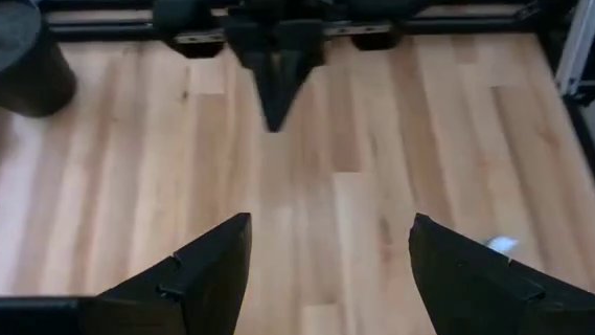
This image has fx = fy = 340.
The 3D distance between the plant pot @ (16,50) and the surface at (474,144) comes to 52cm.
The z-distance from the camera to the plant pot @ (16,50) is 35cm.
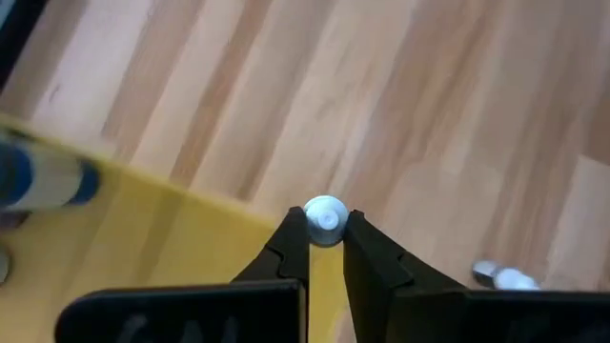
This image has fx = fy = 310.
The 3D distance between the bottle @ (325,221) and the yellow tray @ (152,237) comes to 16cm.
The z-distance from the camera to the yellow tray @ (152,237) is 21cm.
